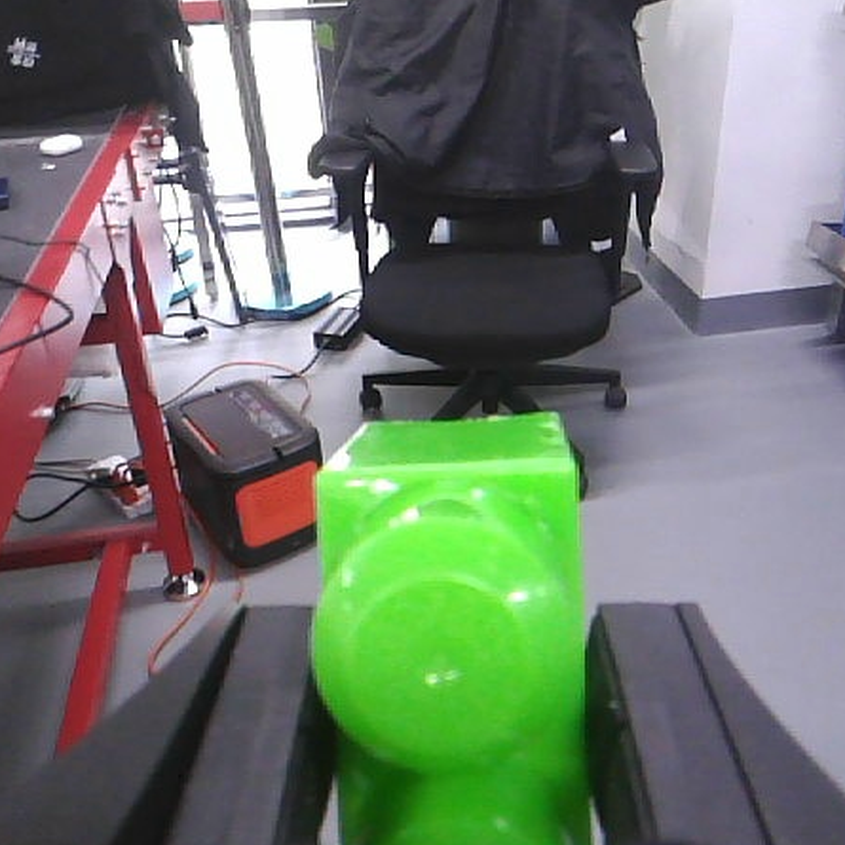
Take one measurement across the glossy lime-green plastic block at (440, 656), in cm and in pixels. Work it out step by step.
Real size ≈ 2.8 cm
Edges: (314, 659), (583, 654)
Size in the image = √((583 - 314)² + (659 - 654)²) = 269 px
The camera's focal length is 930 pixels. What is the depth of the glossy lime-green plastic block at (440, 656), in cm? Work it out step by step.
Depth = focal length × real size / size in the image = 930 × 2.8 / 269 = 9.7 cm
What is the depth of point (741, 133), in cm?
223.3
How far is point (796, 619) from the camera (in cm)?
161.5
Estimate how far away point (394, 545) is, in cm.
9.7
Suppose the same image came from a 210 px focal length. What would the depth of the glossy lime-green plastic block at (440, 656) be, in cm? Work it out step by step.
Depth = focal length × real size / size in the image = 210 × 2.8 / 269 = 2.2 cm
